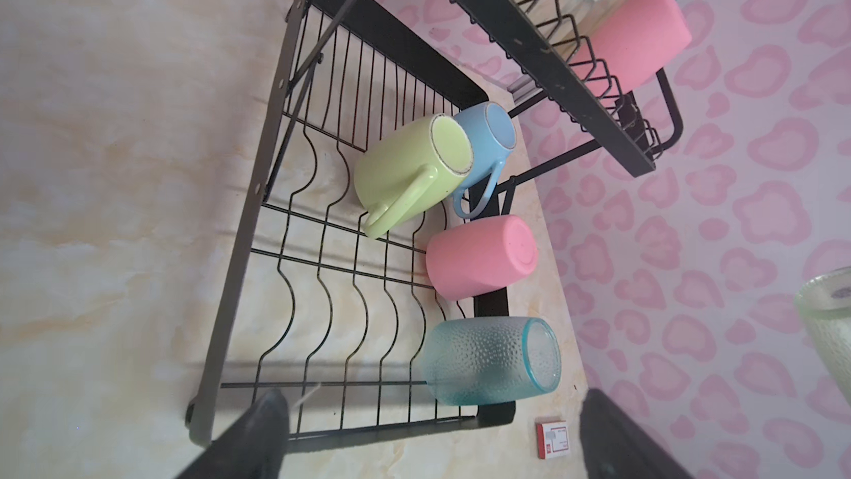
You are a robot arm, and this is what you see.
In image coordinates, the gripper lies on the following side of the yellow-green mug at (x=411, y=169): right.
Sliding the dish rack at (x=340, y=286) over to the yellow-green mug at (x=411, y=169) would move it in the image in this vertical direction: up.
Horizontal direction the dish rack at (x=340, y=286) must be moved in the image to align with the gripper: right.
